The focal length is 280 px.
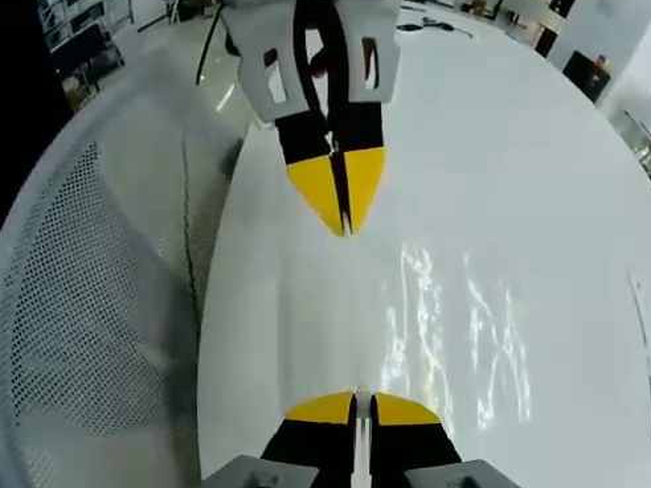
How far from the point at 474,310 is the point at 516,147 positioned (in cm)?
30.5

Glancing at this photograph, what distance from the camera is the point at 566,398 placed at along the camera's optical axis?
6.59 inches

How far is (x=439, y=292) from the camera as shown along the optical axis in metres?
0.226

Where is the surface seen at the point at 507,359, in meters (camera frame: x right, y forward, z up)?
(0.159, 0.194, -0.102)

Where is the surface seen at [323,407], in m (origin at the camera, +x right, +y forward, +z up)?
(-0.002, 0.087, -0.058)

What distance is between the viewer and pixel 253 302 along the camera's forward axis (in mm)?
217

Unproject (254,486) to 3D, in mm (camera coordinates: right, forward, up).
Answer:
(-18, 44, -54)

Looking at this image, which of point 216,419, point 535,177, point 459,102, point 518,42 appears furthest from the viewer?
point 518,42

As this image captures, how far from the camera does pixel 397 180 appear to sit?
0.289 m

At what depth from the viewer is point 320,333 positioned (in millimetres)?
206

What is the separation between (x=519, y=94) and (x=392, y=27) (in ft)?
2.021

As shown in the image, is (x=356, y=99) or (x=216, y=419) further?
(x=216, y=419)

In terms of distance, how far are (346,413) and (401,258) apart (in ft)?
0.576

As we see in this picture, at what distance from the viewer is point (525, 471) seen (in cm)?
13.6

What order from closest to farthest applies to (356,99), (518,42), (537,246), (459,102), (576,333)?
(356,99) → (576,333) → (537,246) → (459,102) → (518,42)

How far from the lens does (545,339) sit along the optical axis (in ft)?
0.661

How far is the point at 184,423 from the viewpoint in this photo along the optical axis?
17.0 cm

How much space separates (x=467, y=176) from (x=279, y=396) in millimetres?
308

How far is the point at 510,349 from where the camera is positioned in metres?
0.199

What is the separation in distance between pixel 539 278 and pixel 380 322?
18.9 centimetres

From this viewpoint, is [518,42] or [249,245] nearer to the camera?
[249,245]

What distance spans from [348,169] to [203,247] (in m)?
0.176

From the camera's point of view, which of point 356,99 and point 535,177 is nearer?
point 356,99
